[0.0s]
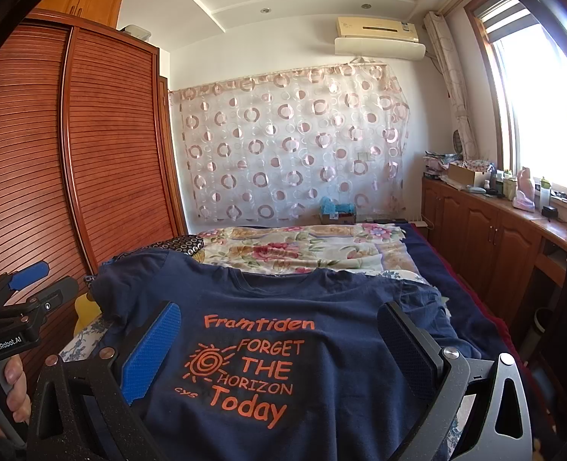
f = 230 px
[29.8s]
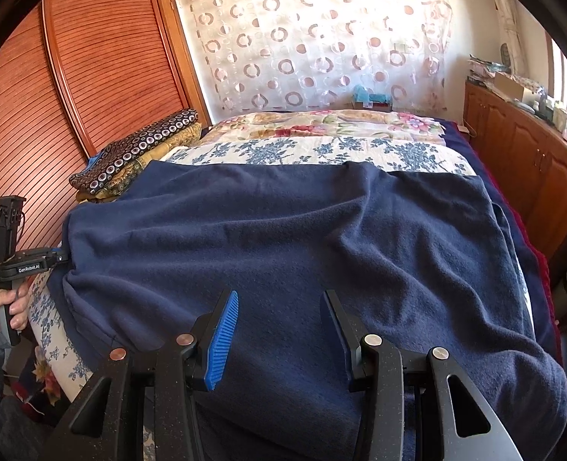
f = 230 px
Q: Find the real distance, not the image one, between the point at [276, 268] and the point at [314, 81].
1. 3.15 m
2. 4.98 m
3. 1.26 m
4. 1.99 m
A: 4. 1.99 m
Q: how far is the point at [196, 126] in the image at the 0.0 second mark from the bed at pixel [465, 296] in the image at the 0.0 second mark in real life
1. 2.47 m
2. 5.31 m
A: 1. 2.47 m
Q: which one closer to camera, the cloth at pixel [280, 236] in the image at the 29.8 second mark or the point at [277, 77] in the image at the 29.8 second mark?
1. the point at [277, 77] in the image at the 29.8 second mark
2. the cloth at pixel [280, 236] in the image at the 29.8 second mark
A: 2. the cloth at pixel [280, 236] in the image at the 29.8 second mark
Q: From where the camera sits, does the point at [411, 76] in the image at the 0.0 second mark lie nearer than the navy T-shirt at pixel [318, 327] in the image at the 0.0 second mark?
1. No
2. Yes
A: 1. No
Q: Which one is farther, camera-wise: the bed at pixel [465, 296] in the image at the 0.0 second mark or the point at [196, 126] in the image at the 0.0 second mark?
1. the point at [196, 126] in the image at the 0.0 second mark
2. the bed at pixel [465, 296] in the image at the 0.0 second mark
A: 1. the point at [196, 126] in the image at the 0.0 second mark
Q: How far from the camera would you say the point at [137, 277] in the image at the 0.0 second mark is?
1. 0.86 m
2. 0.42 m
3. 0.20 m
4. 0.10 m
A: 2. 0.42 m
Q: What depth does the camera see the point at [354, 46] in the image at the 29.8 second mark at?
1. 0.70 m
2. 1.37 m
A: 2. 1.37 m
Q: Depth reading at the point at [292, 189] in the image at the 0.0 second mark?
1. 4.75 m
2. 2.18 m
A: 2. 2.18 m
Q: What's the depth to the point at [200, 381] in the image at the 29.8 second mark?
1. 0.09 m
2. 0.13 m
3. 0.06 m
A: 3. 0.06 m
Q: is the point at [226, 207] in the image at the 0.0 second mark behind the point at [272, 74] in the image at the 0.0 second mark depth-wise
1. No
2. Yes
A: 2. Yes
